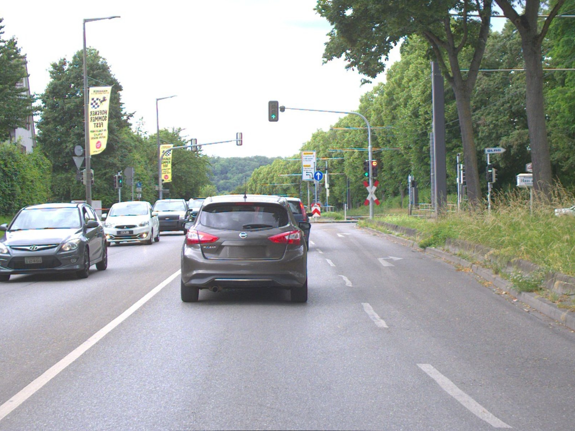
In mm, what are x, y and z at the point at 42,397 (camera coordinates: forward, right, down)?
(9178, -1830, 1354)

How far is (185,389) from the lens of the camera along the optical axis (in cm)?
957

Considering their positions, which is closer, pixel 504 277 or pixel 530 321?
pixel 530 321

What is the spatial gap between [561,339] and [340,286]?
7.41 meters

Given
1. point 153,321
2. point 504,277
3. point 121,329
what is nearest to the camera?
point 121,329

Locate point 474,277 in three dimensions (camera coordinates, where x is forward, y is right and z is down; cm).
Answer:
(2312, 350, 115)

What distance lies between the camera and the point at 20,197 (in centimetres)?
5178

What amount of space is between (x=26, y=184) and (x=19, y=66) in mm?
8186

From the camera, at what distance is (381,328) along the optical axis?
1401 cm

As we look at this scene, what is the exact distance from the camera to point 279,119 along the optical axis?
6123 centimetres

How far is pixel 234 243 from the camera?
1630 centimetres

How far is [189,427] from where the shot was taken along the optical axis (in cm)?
802

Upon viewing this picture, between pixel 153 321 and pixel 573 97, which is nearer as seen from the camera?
pixel 153 321

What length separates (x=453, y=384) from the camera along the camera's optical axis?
32.7 feet

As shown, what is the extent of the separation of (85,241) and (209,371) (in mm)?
14008

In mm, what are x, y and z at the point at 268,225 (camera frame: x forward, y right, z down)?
(16467, -247, 134)

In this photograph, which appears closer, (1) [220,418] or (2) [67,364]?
(1) [220,418]

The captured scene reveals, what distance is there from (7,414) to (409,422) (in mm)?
2765

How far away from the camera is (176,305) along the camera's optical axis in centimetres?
1695

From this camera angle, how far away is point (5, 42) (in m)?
57.3

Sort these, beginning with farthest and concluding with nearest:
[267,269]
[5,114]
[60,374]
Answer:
[5,114]
[267,269]
[60,374]

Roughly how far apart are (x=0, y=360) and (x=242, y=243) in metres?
5.30

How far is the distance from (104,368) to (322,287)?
9689mm
